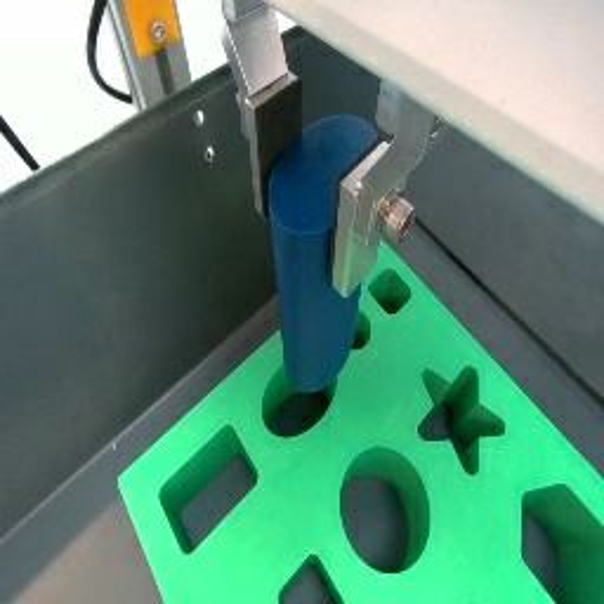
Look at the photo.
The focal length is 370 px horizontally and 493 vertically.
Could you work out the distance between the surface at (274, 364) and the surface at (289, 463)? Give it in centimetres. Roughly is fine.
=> 5 cm
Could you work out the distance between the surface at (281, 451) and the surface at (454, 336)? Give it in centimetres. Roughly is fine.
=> 14 cm
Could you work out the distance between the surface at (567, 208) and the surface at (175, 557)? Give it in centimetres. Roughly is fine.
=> 34 cm
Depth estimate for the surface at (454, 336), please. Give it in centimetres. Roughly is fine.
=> 26 cm
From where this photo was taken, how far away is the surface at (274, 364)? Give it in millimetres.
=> 253 mm
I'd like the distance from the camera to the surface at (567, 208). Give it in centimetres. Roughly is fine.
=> 30 cm
